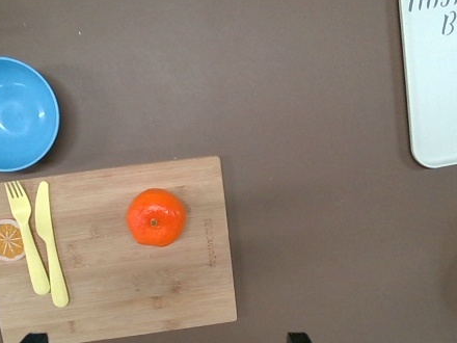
will need to grip the orange near (155,215), how wide is it
No need to be exact.
=> 7 centimetres
Calculate the distance from the orange near (155,215) to the cutting board near (130,288). No need to be exact.
=> 13 centimetres
